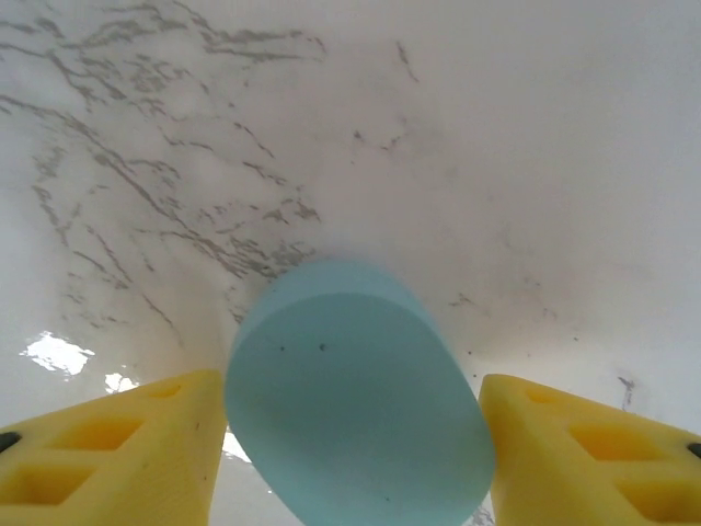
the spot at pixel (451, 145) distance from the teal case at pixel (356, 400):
5.2 centimeters.
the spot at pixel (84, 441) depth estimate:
6.6 centimeters.
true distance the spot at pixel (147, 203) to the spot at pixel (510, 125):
7.3 centimeters.
